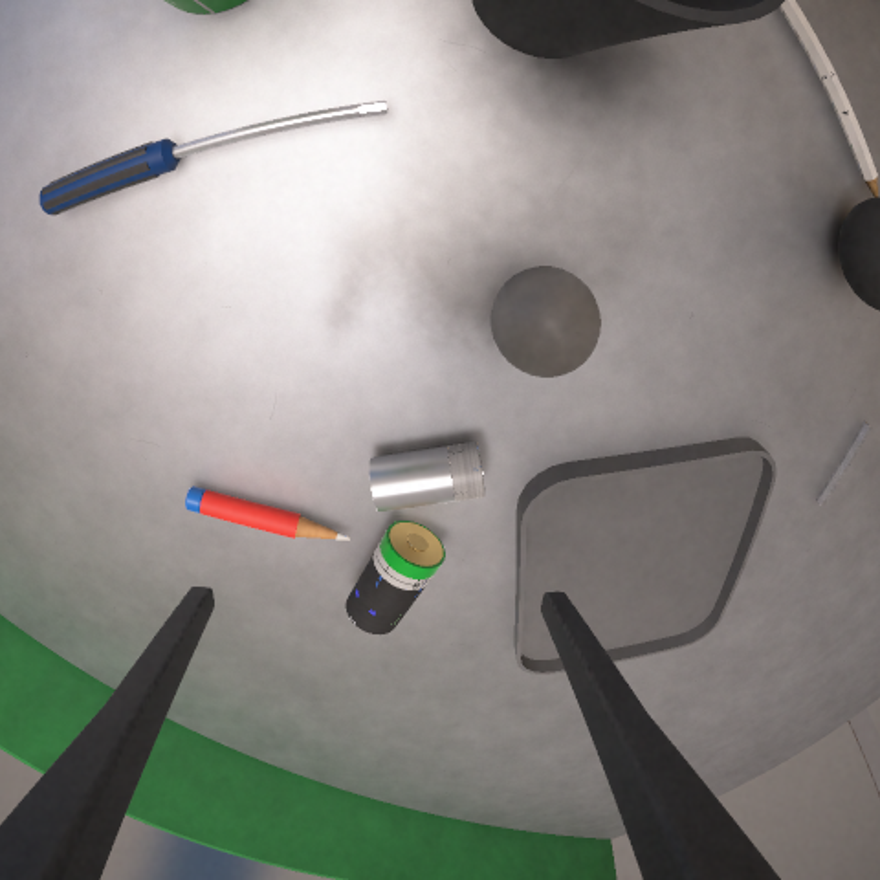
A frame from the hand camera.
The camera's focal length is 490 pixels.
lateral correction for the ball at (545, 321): Right
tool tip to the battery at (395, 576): 134mm
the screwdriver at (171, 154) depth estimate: 156mm
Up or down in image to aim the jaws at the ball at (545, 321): Up
